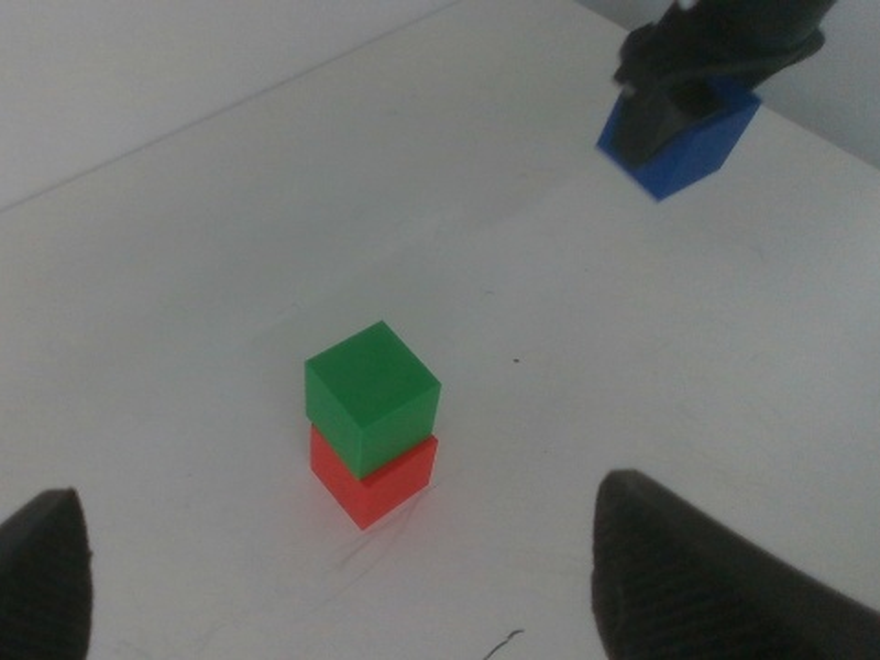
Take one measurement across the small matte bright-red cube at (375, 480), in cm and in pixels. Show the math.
Real span: about 6.3 cm
Endpoints: (318, 475), (426, 485)
Apparent span = sqrt((426 - 318)^2 + (485 - 475)^2) = 108 px
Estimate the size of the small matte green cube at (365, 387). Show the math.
Real span: about 6.8 cm
Endpoints: (337, 345), (407, 450)
Apparent span = sqrt((407 - 337)^2 + (450 - 345)^2) = 126 px
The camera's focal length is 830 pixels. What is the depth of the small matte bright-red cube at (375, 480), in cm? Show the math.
Depth = focal length * real span / apparent span = 830 * 6.3 / 108 = 48.4 cm
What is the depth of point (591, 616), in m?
0.444
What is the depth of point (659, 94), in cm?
37.5
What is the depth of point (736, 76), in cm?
38.0
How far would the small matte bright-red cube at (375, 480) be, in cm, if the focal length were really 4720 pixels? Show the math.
Depth = focal length * real span / apparent span = 4720 * 6.3 / 108 = 275.3 cm
